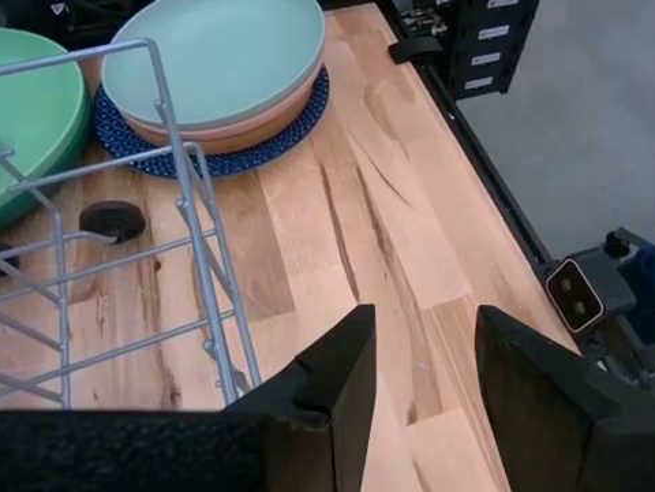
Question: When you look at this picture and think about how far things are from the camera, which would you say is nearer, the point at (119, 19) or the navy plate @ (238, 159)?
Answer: navy plate @ (238, 159)

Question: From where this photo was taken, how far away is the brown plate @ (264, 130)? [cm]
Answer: 37.5

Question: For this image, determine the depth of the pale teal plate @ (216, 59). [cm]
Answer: 42.0

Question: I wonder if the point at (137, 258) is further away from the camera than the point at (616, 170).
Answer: No.

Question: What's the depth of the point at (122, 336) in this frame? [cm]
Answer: 33.0

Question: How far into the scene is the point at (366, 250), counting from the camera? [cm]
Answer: 35.0

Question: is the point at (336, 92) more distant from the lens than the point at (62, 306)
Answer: Yes.

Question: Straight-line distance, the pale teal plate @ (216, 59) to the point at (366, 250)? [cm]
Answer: 23.2

